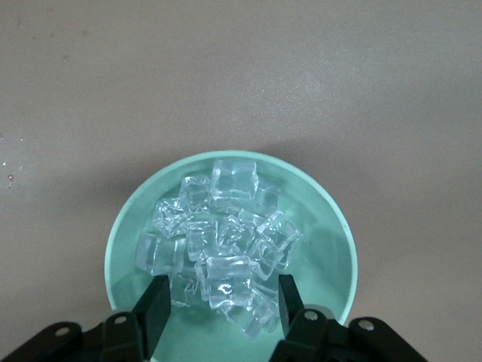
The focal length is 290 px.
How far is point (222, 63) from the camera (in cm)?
18.9
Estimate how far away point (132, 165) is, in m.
0.199
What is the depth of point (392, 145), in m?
0.197
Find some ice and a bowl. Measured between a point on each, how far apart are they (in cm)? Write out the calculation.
Ice: pixel (169, 216), depth ≈ 17.4 cm
Bowl: pixel (324, 268), depth ≈ 17.1 cm
Offset in the image plane ≈ 9.6 cm
Depth offset = 17.4 - 17.1 = 0.3 cm
Total distance = √(offset in the image plane² + depth offset²) = √(9.6² + 0.3²) = 9.6 cm
